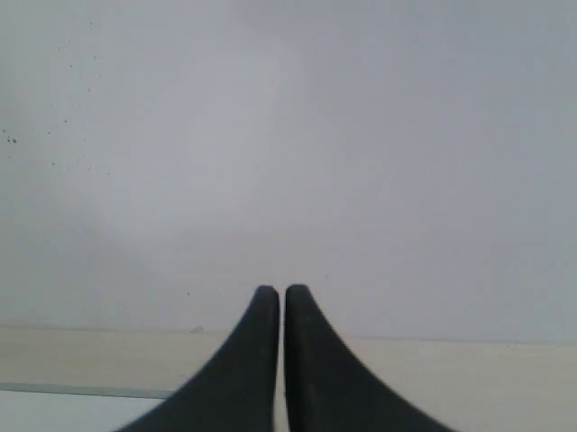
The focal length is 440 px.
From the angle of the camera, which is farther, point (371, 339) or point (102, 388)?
point (371, 339)

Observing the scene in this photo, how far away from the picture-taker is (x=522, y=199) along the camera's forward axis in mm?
625

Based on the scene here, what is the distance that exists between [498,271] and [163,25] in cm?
59.4

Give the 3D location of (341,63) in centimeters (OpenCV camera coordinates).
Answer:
(7.3, -18.4, 60.7)

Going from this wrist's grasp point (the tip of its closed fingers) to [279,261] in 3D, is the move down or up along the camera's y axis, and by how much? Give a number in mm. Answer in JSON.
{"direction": "down", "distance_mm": 67}

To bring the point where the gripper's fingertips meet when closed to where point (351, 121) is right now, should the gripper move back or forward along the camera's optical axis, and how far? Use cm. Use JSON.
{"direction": "forward", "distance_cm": 50.5}

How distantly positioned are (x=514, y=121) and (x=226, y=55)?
401 millimetres

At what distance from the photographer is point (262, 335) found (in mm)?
88

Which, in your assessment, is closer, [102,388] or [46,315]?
[102,388]

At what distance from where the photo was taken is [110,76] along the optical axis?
65.0 cm

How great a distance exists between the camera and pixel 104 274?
2.407 ft

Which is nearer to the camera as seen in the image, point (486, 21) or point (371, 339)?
point (486, 21)

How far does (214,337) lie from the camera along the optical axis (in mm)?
727

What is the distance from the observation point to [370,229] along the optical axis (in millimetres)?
662

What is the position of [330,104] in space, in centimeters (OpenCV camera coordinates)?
(6.0, -13.1, 62.3)

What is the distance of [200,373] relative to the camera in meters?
0.076

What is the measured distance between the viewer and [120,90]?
653 millimetres

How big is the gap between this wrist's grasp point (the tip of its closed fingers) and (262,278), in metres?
0.591

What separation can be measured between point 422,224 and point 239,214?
273 mm

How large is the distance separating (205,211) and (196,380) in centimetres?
62.3

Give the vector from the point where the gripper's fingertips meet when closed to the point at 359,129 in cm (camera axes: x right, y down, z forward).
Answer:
(10.2, -12.9, 50.6)

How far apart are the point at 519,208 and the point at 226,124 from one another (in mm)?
432

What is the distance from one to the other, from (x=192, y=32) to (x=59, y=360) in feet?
1.704

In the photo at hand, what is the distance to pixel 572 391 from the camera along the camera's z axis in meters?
0.565

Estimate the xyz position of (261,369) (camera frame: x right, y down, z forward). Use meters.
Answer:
(-0.004, 0.029, 0.076)
